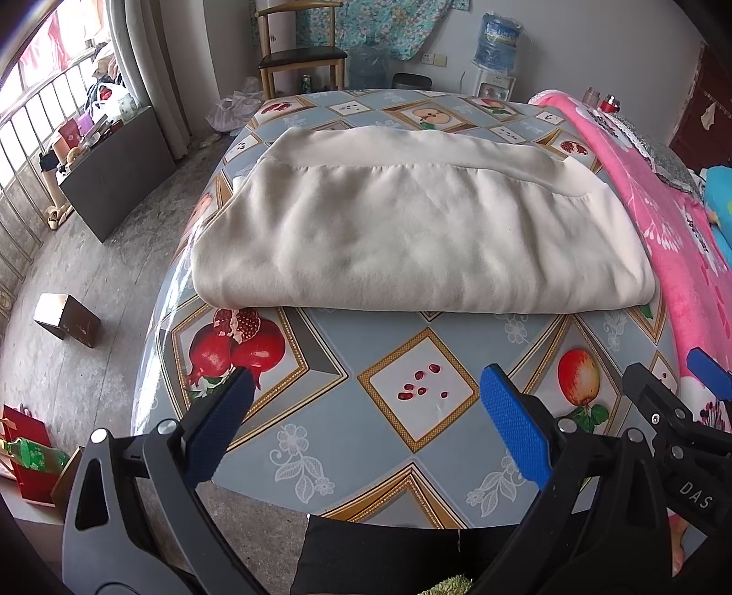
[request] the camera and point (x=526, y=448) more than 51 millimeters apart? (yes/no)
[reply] yes
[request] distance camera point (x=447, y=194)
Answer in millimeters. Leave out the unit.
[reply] 257
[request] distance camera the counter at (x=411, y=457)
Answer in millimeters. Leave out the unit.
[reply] 167
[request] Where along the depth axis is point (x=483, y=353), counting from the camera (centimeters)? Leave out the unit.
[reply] 20.8
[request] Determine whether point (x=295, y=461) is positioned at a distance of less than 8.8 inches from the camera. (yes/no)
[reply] yes
